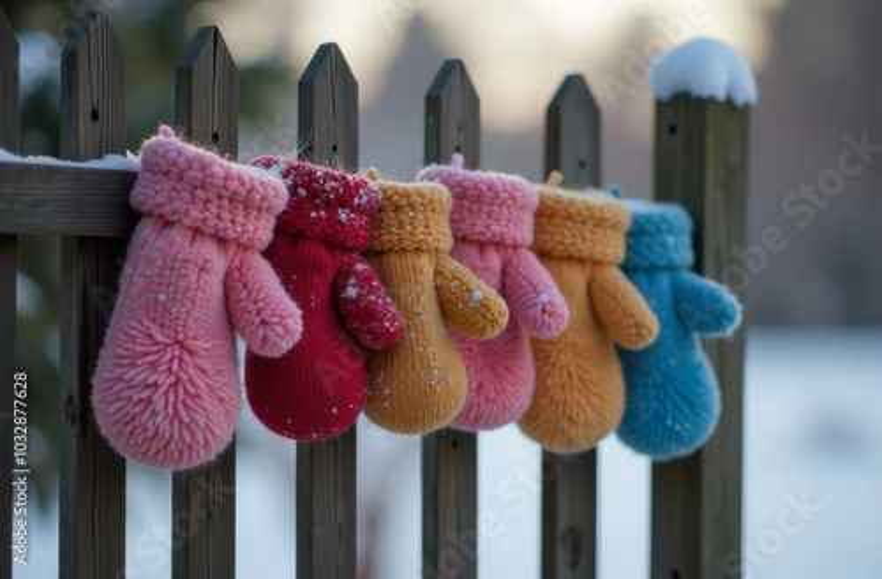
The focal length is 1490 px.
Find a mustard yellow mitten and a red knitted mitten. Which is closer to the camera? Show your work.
Mustard yellow mitten: at (593, 318), depth ≈ 107.6 cm
Red knitted mitten: at (323, 302), depth ≈ 89.9 cm
Compare the depths: 89.9 < 107.6
Closer: red knitted mitten
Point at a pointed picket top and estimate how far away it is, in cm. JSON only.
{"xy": [92, 92], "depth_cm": 90.1}
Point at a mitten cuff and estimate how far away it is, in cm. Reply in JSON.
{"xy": [207, 191], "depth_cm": 83.9}
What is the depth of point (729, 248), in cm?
127.5
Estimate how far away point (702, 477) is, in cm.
126.8
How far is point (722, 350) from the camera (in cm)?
130.0
